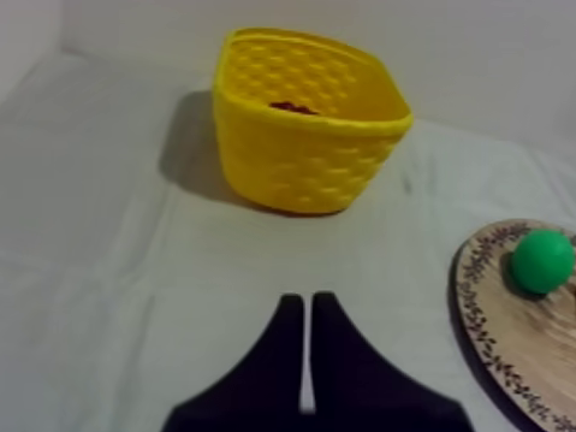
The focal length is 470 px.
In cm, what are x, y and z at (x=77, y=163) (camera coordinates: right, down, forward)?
(-22.1, -5.5, 45.1)

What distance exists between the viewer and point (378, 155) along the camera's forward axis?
42.4 cm

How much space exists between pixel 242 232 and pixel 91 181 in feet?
0.531

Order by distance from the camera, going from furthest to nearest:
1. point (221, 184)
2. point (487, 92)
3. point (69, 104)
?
point (487, 92)
point (69, 104)
point (221, 184)

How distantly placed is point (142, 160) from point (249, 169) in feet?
0.429

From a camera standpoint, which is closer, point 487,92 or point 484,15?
point 484,15

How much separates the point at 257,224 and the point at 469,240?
0.740 ft

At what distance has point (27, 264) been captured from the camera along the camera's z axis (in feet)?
1.112

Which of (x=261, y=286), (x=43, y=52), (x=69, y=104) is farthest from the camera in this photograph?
(x=43, y=52)

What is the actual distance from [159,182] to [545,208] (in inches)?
19.80

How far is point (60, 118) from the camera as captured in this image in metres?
0.509

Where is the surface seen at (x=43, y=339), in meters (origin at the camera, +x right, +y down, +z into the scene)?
(-0.174, 0.088, 0.291)

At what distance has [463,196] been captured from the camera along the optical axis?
0.551 m

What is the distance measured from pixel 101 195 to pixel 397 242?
29.4cm

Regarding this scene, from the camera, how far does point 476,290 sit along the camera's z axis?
41.3 cm

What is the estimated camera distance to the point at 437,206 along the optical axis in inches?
20.57

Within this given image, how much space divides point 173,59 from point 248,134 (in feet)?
1.104

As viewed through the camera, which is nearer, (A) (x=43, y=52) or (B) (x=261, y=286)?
(B) (x=261, y=286)

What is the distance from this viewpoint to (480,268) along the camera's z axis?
0.439 metres

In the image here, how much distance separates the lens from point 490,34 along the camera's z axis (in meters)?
0.617

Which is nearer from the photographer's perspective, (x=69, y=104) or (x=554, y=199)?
(x=69, y=104)

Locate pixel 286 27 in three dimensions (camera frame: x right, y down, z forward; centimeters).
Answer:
(-0.2, -26.9, 62.6)

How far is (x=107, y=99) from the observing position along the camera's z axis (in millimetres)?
563
